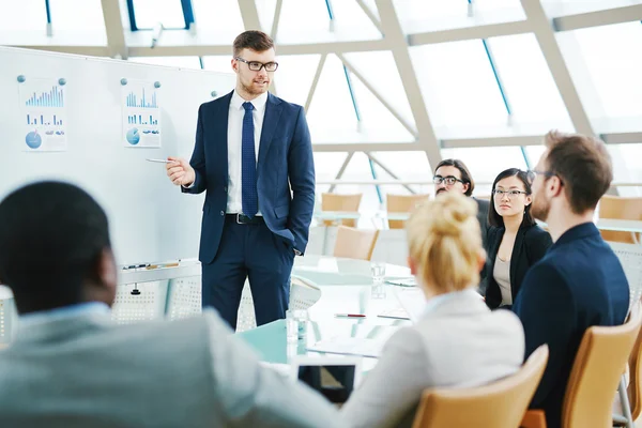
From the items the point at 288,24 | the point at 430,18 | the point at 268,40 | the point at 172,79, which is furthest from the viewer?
the point at 288,24

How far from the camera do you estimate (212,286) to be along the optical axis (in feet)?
11.3

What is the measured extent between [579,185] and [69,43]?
11096 mm

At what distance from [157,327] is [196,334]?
65mm

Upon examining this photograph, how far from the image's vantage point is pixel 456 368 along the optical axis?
1623 millimetres

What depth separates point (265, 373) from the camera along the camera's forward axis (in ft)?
3.64

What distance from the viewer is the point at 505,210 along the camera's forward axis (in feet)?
11.9

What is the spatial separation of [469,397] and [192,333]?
0.66 m

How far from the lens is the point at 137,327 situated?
3.53ft

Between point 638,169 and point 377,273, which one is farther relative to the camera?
point 638,169

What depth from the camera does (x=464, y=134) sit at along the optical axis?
1097cm

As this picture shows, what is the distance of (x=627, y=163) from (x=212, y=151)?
28.0ft

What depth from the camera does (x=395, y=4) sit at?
980 centimetres

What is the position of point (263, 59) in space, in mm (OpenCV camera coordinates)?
(-262, -708, 3328)

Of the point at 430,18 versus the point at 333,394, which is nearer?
the point at 333,394

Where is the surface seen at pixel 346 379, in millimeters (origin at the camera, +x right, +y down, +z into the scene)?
(67, 439, 1931)

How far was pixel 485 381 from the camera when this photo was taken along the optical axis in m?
1.68

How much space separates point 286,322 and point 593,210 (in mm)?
1215

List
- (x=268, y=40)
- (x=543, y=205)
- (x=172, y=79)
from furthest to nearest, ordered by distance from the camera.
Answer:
(x=172, y=79) > (x=268, y=40) > (x=543, y=205)

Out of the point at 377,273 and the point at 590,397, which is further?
the point at 377,273

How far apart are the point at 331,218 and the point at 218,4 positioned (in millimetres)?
5776

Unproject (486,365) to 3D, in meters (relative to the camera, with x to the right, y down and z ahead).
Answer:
(0.38, 0.35, 1.69)

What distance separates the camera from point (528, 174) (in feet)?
12.4
